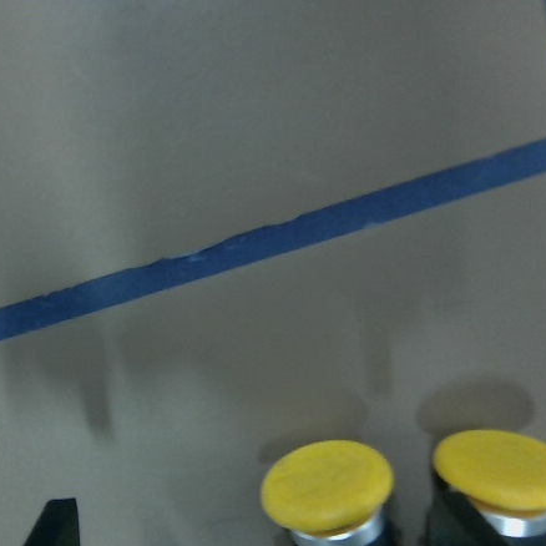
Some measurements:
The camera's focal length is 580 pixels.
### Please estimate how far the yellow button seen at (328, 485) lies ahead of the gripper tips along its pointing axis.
8 millimeters

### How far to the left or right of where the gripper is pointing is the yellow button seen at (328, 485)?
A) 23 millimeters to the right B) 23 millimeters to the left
A)

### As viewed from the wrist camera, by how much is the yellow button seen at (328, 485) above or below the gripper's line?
3 millimeters up

